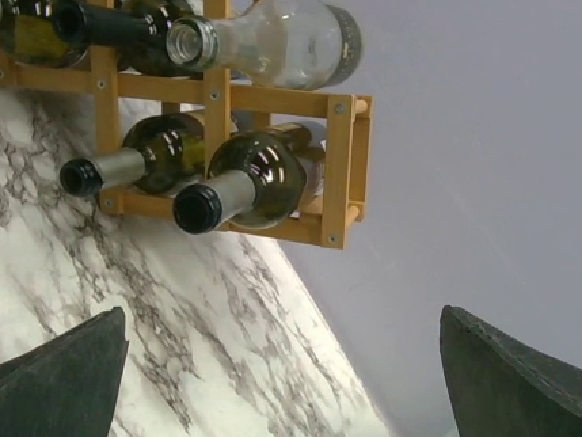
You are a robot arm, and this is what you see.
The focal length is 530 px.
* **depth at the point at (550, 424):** 7.8 centimetres.
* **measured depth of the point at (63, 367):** 11.0 centimetres.
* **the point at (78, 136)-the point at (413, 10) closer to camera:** The point at (78, 136).
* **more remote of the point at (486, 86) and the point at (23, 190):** The point at (486, 86).
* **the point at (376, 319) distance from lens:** 70.2 centimetres.
